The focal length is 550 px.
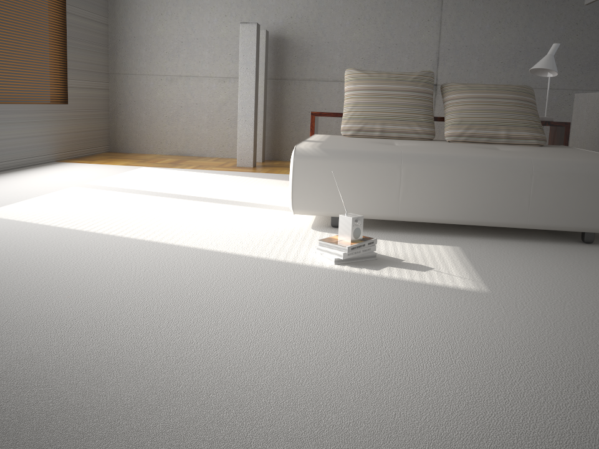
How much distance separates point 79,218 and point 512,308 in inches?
104

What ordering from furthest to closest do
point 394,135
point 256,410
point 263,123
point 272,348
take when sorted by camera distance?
1. point 263,123
2. point 394,135
3. point 272,348
4. point 256,410

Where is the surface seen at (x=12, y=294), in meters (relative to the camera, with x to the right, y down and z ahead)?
(-1.13, 0.27, 2.19)

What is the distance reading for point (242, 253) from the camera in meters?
2.89

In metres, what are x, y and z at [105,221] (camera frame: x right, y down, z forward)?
(-1.23, -0.02, 3.50)

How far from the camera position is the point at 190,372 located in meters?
1.65

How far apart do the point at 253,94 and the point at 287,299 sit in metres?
4.52

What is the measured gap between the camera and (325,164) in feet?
11.2

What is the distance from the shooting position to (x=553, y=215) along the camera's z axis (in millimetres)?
3311

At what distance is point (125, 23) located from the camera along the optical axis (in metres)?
7.30

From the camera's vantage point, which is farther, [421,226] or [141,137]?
[141,137]

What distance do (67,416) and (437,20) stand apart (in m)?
6.67

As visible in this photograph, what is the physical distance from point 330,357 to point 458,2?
624 cm

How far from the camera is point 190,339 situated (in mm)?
1867

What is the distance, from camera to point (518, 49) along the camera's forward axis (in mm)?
6807

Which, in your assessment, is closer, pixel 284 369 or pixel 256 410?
pixel 256 410

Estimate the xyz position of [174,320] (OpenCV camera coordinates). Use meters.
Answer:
(-0.45, 0.34, 2.01)

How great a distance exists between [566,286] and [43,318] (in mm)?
2213

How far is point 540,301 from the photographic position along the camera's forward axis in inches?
93.0

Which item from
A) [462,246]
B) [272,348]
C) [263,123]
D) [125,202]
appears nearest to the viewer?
[272,348]

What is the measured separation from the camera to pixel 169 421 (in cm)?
140

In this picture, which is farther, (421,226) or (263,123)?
(263,123)

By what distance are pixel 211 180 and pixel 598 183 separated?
3.39m
